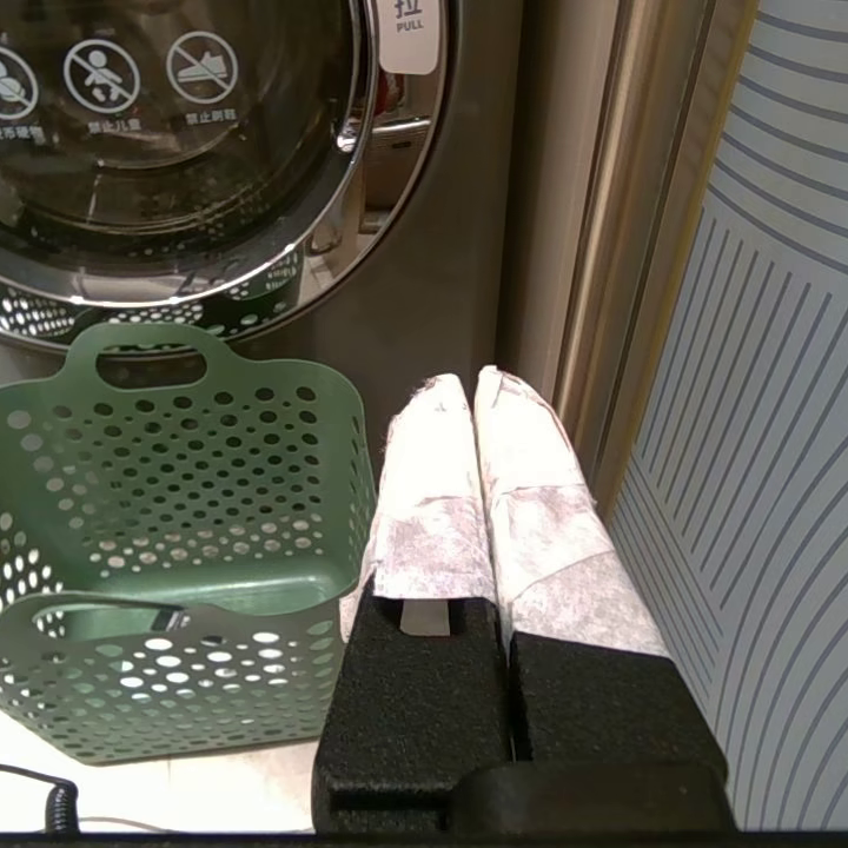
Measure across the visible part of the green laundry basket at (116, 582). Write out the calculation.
True span ≈ 40.0 cm
Opposite edges: (66, 753), (193, 327)
Apparent span = √((193 - 66)² + (753 - 327)²) = 445 px
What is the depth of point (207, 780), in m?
0.742
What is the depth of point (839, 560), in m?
0.293
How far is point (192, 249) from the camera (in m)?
0.680
